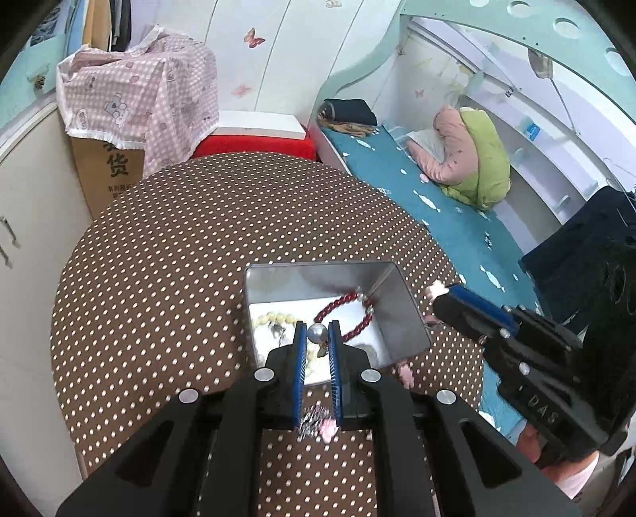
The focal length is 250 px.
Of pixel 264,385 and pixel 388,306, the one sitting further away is pixel 388,306.
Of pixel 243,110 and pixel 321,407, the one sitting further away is pixel 243,110.
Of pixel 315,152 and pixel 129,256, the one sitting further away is pixel 315,152.
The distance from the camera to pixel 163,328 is 193 mm.
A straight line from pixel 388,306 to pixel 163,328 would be 225 mm long.
